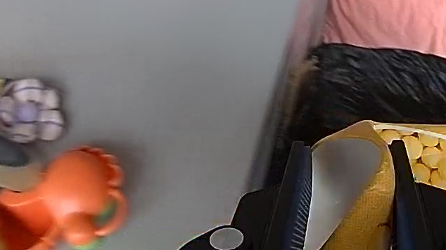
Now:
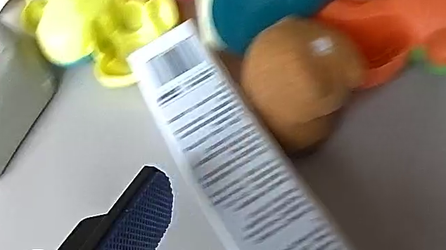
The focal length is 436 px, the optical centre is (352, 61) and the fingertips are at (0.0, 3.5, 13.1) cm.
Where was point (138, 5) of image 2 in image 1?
out of view
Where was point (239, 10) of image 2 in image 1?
out of view
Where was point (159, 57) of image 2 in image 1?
out of view
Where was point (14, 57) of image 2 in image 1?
out of view
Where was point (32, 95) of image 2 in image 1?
out of view
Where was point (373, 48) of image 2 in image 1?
[32, 229]
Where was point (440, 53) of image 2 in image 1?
[69, 236]
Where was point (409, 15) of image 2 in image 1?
[51, 201]
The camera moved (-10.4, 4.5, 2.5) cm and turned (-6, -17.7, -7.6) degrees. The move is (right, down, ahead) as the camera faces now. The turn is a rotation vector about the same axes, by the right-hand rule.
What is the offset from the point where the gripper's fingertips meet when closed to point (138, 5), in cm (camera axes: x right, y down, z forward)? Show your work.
In image 1: out of view, so can't triangulate
Depth by eye ≈ 17.1 cm
Right of the camera ≈ -9.3 cm
Down from the camera ≈ -2.4 cm
From the fingertips = (right, down, depth) - fingertips = (-9.3, -2.4, 17.1) - (0.0, 3.5, 13.1) = (-9.3, -5.9, 4.0) cm
Between the fingers? no
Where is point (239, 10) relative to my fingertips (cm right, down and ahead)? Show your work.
In image 1: out of view, so can't triangulate
Depth by eye ≈ 14.6 cm
Right of the camera = (x - centre x) · depth / focal length = (239 - 352) · 14.6 / 436 = -3.8 cm
Down from the camera = (y - centre y) · depth / focal length = (10 - 61) · 14.6 / 436 = -1.7 cm
From the fingertips = (right, down, depth) - fingertips = (-3.8, -1.7, 14.6) - (0.0, 3.5, 13.1) = (-3.8, -5.2, 1.5) cm
Between the fingers? no
